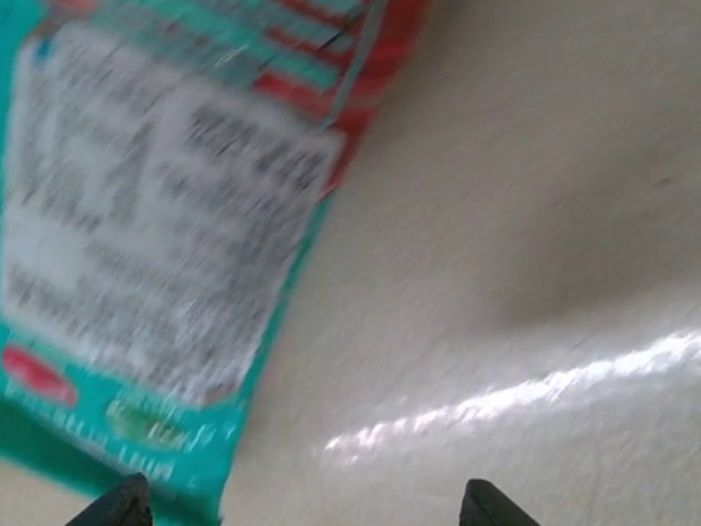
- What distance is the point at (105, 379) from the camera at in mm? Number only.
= 116
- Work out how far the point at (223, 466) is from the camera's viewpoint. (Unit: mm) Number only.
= 127
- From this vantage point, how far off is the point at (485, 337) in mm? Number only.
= 118
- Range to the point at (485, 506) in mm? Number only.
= 85
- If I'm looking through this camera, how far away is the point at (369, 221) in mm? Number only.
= 116
